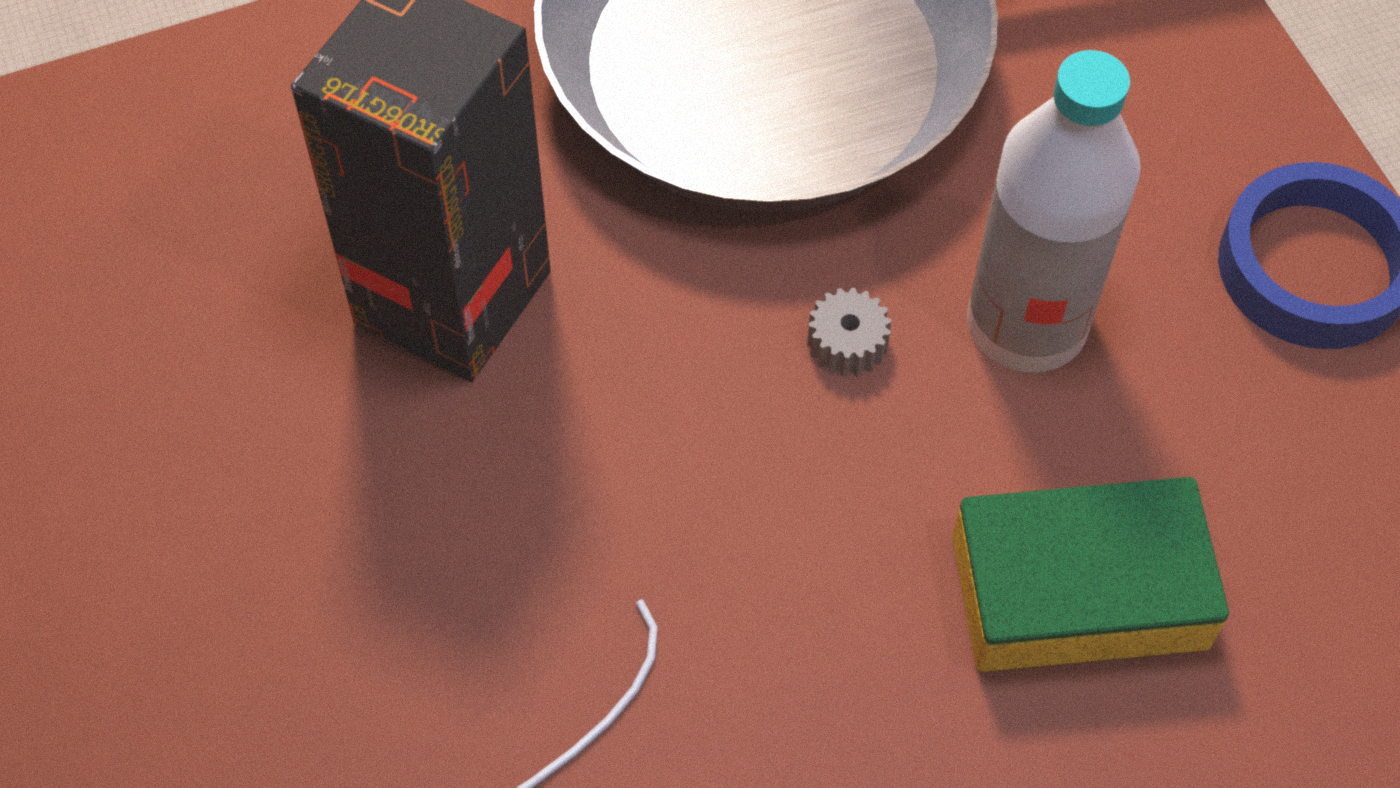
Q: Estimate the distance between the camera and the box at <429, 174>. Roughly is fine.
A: 0.87 m
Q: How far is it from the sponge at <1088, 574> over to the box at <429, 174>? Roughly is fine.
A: 0.34 m
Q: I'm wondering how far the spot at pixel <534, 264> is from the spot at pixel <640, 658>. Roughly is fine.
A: 0.21 m
